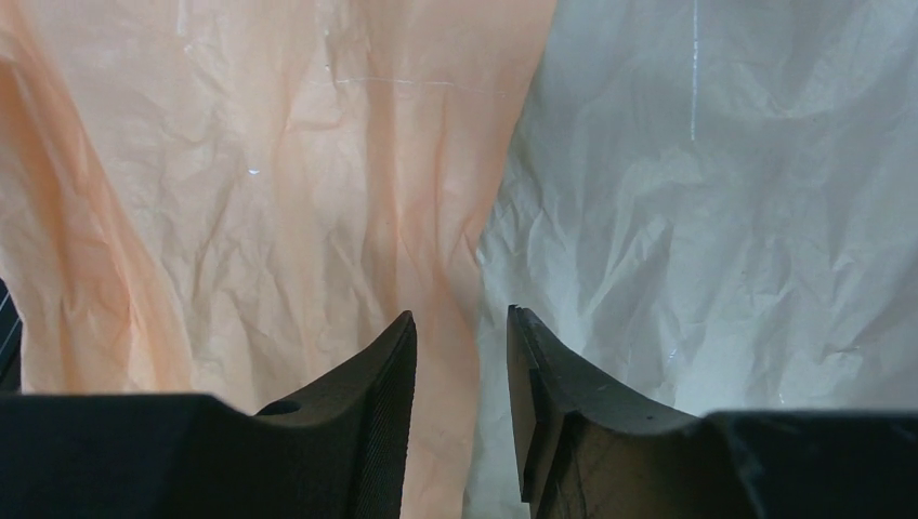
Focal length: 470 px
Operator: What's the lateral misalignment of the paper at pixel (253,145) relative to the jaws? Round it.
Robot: 7 centimetres left, approximately.
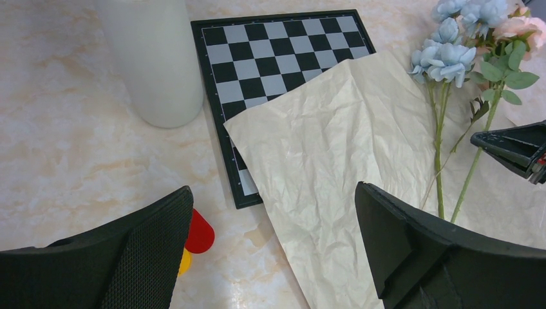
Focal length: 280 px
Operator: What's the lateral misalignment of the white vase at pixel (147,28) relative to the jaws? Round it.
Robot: 11 centimetres left, approximately.
